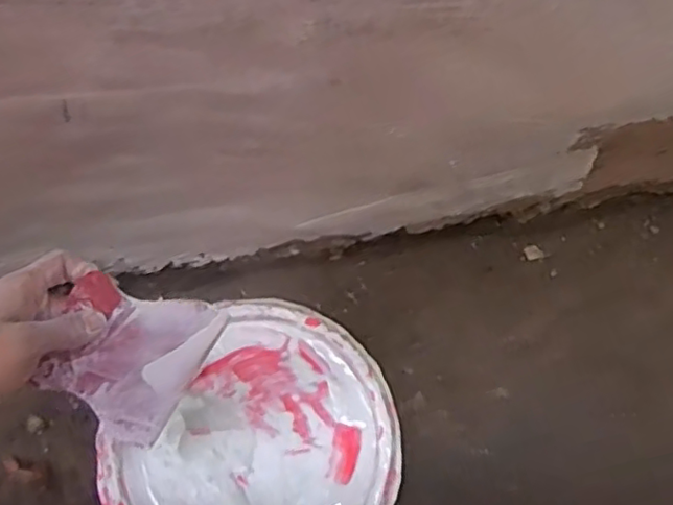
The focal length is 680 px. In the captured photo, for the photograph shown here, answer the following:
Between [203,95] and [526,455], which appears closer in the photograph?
[203,95]

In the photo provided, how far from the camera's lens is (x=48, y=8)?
380 millimetres

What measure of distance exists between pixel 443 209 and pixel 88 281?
0.398 m

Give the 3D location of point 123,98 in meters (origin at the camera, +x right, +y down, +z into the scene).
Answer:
(-0.146, -0.106, 0.466)

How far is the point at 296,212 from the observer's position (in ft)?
2.236

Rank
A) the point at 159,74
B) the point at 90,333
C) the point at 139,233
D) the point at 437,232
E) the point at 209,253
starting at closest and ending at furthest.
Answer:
the point at 159,74 → the point at 90,333 → the point at 139,233 → the point at 209,253 → the point at 437,232

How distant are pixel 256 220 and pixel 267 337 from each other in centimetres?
15.6

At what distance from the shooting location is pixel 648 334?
836 mm

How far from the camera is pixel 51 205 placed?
59.1 centimetres

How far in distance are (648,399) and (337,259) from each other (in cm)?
40.3

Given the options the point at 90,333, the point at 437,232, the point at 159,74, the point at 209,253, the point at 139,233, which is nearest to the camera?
the point at 159,74

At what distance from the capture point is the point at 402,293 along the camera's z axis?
32.41 inches

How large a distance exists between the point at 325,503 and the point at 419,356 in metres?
0.198

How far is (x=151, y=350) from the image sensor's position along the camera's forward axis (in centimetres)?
51.8

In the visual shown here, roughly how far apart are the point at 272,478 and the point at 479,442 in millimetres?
236

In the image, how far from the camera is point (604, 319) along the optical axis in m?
0.838

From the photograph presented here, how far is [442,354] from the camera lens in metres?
0.799

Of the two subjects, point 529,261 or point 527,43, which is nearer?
point 527,43

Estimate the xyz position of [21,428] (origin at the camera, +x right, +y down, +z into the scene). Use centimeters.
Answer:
(-33.6, 18.8, 72.7)

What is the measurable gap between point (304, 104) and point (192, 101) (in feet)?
0.268

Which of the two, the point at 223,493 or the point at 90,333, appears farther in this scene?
the point at 223,493

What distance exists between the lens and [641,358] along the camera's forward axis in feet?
2.706

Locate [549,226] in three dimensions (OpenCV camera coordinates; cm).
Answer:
(26.7, -3.2, 85.3)
